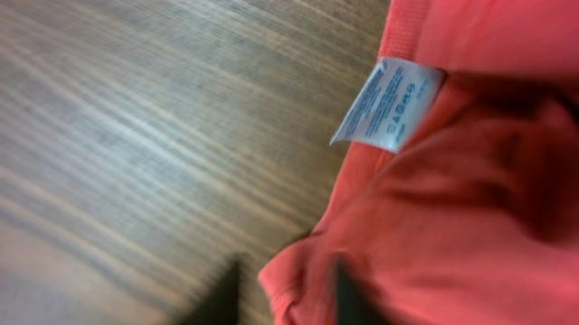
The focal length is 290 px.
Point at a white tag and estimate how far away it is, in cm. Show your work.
Position in the image: (396, 95)
Edge pixels: (360, 92), (416, 125)
Apparent size = sqrt((416 - 360)^2 + (125 - 92)^2) = 65 px
Real size ≈ 2.5 cm
Depth = focal length * real size / apparent size = 290 * 2.5 / 65 = 11.2 cm
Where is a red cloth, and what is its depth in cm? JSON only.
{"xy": [447, 226], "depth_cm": 11.5}
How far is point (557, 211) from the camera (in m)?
0.107
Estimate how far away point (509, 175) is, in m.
0.108
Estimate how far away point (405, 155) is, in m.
0.114
